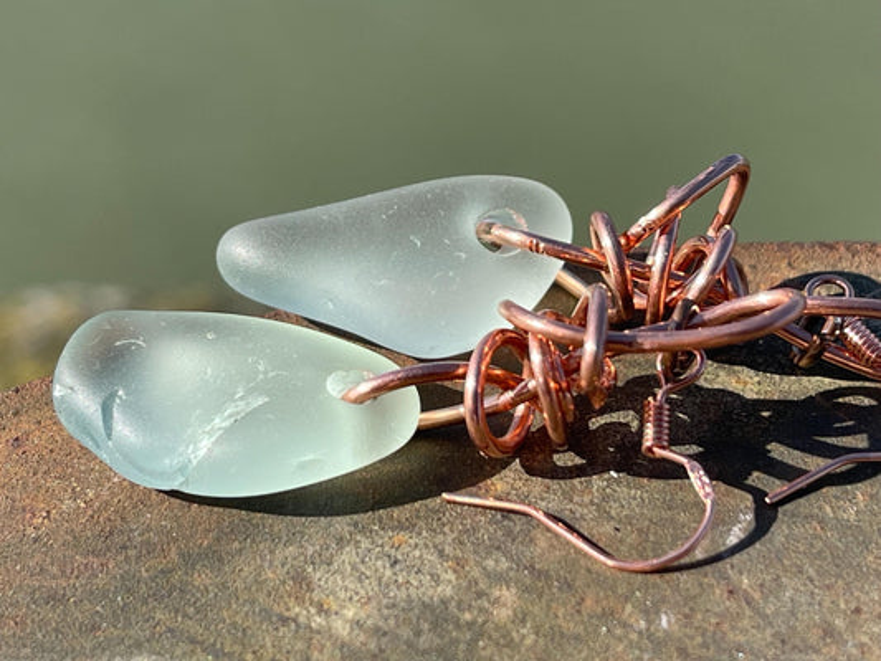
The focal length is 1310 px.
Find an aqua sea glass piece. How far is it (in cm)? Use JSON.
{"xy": [225, 400], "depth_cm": 7.4}
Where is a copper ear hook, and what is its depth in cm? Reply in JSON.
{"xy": [648, 448], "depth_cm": 7.4}
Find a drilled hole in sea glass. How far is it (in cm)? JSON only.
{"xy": [344, 380], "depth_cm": 7.4}
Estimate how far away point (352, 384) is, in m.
0.074
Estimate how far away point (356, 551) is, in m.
0.073
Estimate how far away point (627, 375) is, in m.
0.082
